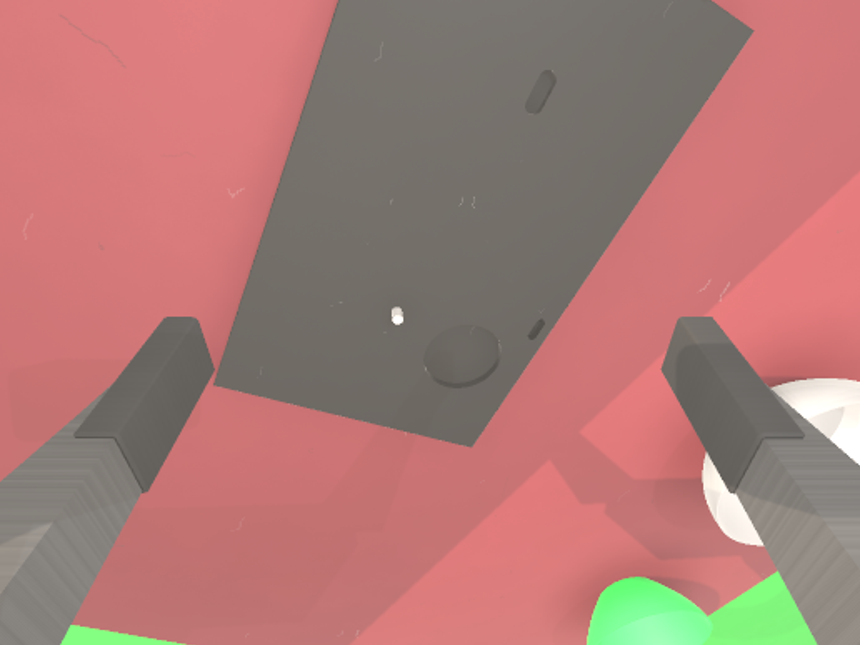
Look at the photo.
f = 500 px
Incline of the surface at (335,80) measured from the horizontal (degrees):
0 degrees
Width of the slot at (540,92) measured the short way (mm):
7 millimeters
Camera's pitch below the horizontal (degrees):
56 degrees
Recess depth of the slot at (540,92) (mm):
3 millimeters
